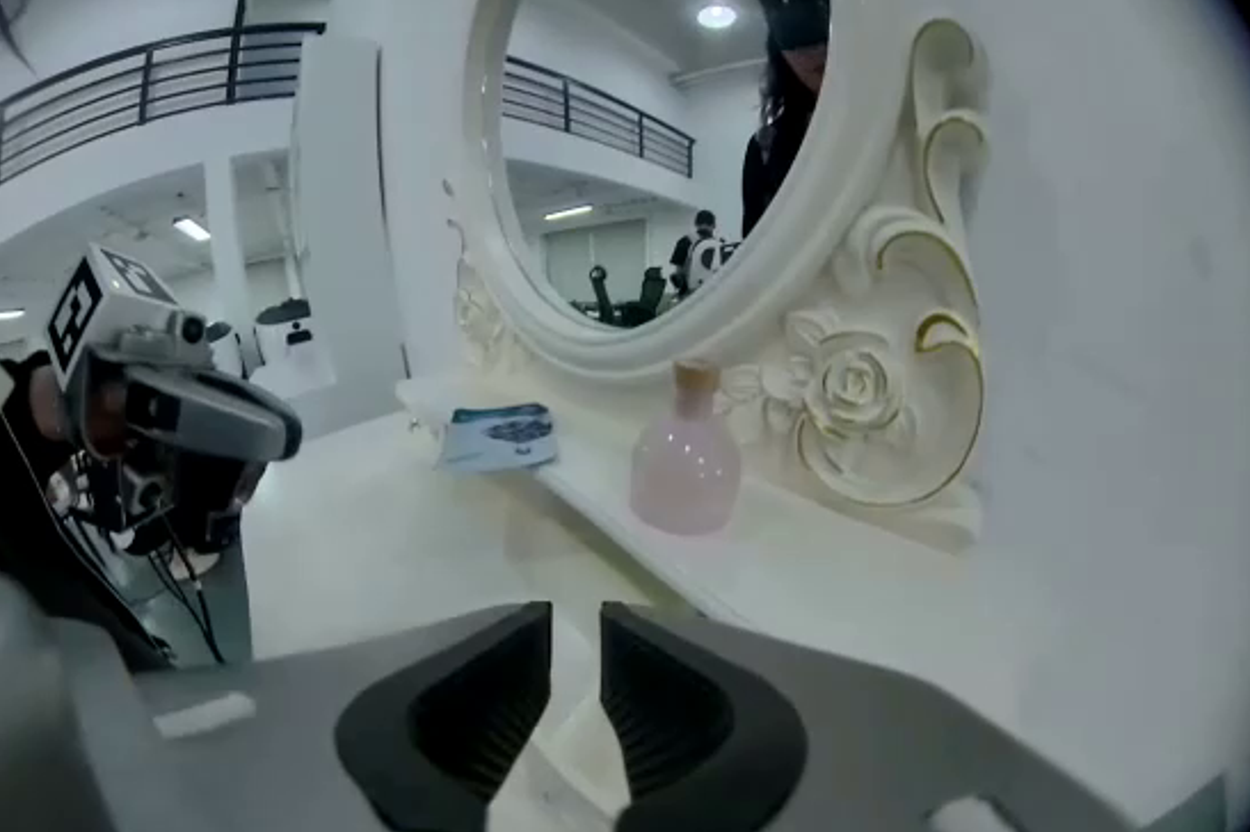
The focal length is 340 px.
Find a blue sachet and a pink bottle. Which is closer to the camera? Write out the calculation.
Blue sachet: pixel (499, 437), depth ≈ 34.7 cm
Pink bottle: pixel (686, 460), depth ≈ 21.0 cm
Depths: 21.0 < 34.7
Answer: pink bottle
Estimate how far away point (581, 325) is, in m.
0.379
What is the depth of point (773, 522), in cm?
22.0
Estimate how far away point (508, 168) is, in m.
0.405
